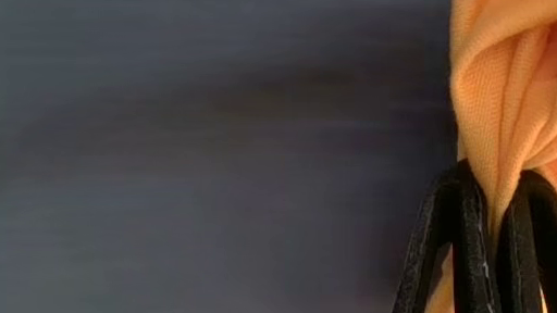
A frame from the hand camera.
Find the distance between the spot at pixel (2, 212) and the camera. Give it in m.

The spot at pixel (2, 212) appears at a camera distance of 0.129 m.

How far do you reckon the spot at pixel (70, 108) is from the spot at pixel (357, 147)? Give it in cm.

The segment joining the spot at pixel (70, 108) and the spot at pixel (357, 147) has a length of 5.4 cm.

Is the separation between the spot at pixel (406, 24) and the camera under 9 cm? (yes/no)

No

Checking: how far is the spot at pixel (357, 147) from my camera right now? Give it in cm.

The spot at pixel (357, 147) sits 14.8 cm from the camera.

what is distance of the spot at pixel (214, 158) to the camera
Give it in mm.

The spot at pixel (214, 158) appears at a camera distance of 140 mm.

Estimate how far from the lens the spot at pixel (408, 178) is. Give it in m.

The distance between the lens and the spot at pixel (408, 178) is 0.153 m.

